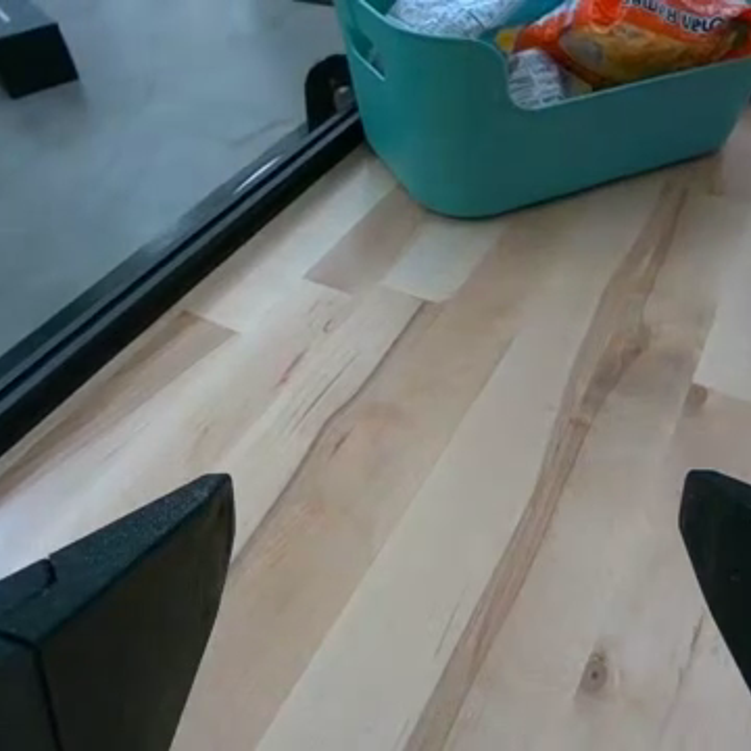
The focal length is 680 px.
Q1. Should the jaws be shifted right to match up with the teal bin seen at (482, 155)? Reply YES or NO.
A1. YES

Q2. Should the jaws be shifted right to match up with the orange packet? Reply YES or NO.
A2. YES

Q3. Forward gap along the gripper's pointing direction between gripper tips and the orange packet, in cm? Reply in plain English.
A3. I'd say 32.5 cm.

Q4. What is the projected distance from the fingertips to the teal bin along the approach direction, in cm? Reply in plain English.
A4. About 30.6 cm along the axis.

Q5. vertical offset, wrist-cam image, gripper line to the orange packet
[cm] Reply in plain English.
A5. A correction of 10.7 cm up.

